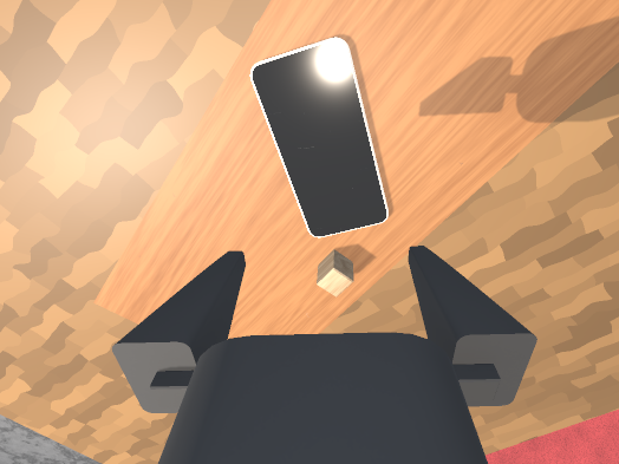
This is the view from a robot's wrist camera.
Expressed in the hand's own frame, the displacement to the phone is 0.4 cm to the left, 1.6 cm up and 14.0 cm forward.
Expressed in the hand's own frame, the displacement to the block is 0.6 cm to the right, 10.5 cm down and 11.4 cm forward.
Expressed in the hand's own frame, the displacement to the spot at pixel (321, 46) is 0.4 cm to the left, 8.2 cm up and 14.1 cm forward.
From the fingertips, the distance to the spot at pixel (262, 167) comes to 16.0 cm.
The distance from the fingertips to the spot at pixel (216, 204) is 19.0 cm.
